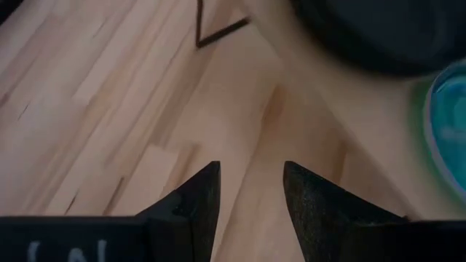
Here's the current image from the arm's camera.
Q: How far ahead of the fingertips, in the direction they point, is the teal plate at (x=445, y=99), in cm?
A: Looks like 13cm.
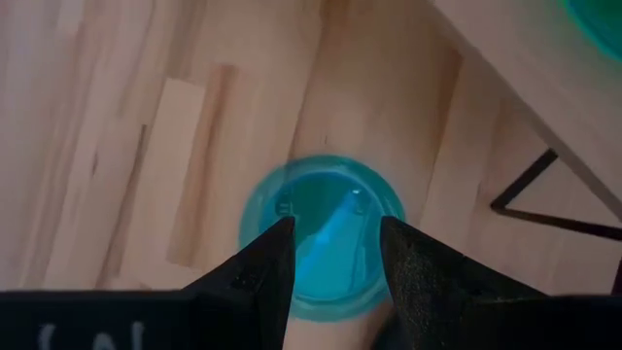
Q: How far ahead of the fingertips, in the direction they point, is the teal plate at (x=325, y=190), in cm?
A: Looks like 19cm.
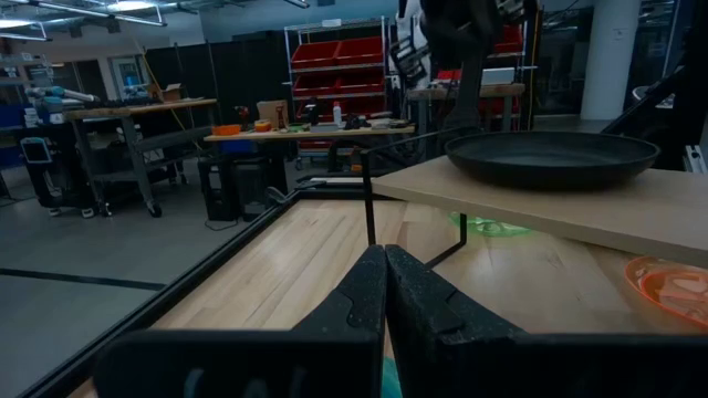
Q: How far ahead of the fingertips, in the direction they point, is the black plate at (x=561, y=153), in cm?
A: Looks like 31cm.
